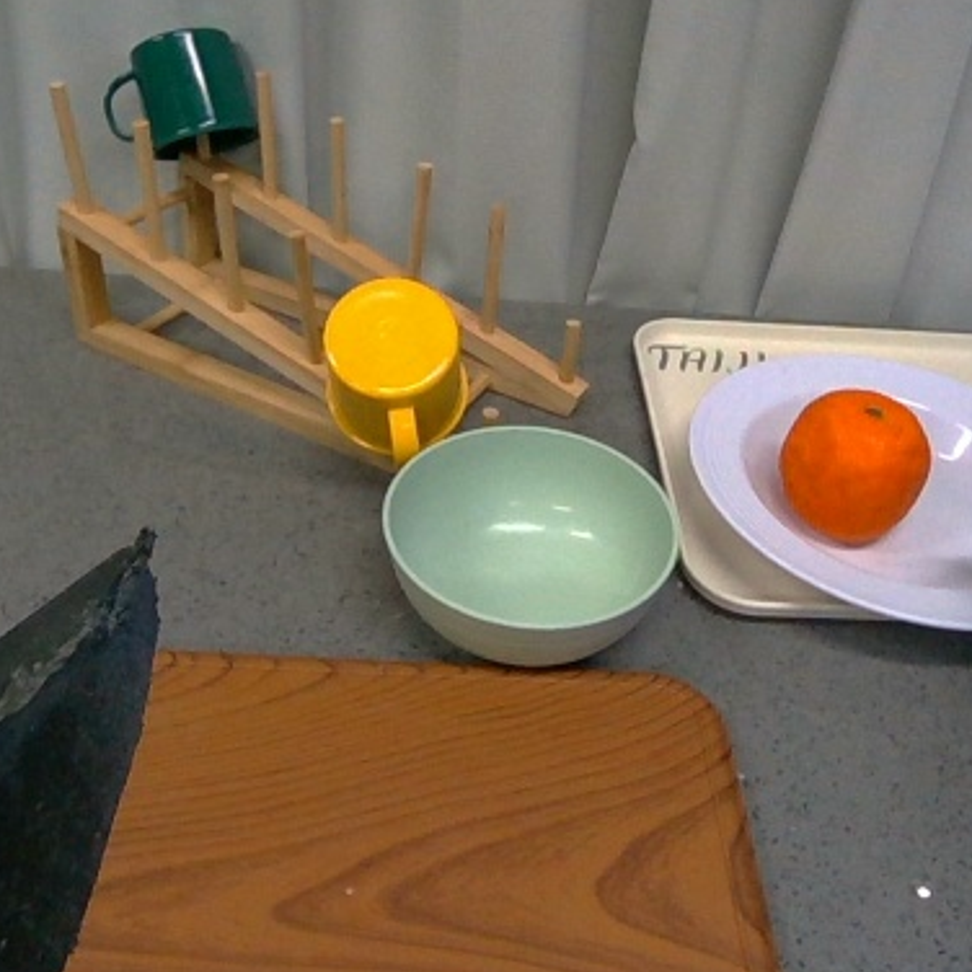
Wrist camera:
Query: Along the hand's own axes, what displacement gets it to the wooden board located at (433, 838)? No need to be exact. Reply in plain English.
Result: 0.03 m to the left, 0.27 m down and 0.17 m forward.
